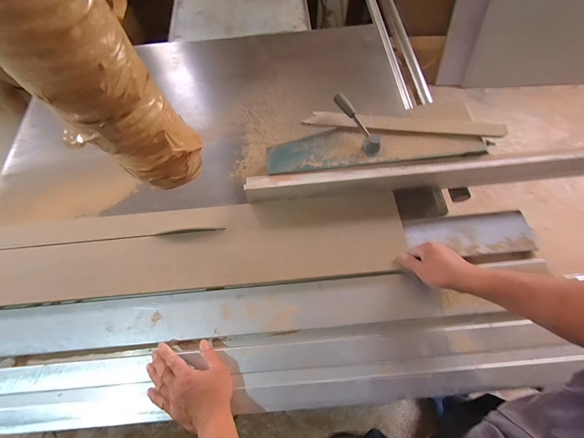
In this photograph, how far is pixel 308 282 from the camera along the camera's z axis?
0.53 meters

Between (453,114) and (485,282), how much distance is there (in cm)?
38.9

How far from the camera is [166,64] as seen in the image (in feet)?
2.61

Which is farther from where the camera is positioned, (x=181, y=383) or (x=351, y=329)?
(x=351, y=329)

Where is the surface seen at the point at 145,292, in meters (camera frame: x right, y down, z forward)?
(-0.288, 0.144, 0.526)

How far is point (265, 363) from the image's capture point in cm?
48.1

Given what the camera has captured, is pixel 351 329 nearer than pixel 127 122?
No

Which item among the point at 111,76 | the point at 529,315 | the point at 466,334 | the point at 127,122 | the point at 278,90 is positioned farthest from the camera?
the point at 278,90

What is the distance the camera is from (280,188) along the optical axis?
55.1 cm

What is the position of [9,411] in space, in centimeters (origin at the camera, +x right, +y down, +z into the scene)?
(-47.8, 32.7, 45.4)

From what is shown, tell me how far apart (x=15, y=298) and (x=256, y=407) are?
0.51 metres

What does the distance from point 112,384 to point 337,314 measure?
0.42 m

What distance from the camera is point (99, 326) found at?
50.9 cm

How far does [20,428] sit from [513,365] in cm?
83.9

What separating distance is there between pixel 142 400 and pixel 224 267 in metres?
0.26

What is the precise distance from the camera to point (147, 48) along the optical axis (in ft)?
2.63

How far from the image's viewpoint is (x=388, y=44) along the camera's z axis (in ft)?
2.60

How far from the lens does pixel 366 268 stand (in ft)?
1.74

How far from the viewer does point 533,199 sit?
151.3 centimetres

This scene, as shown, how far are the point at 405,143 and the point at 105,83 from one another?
0.56 m

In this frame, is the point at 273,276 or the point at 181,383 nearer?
the point at 181,383

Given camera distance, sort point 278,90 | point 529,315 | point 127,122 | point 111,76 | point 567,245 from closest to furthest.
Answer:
point 111,76 → point 127,122 → point 529,315 → point 278,90 → point 567,245

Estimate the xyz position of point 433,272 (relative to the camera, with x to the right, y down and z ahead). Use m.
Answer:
(0.245, 0.092, 0.463)
